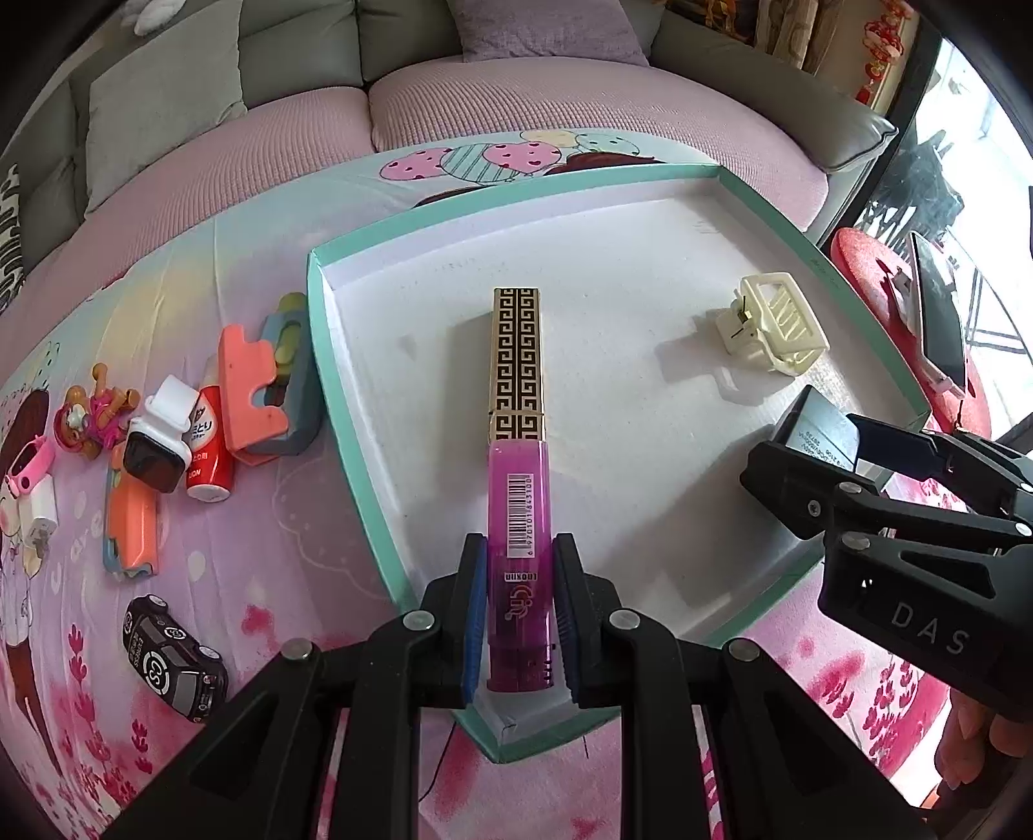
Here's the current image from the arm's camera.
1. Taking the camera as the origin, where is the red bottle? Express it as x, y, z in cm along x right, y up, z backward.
(-13.1, -1.4, -13.4)
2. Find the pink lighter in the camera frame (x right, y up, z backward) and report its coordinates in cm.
(0.1, -0.4, -13.1)
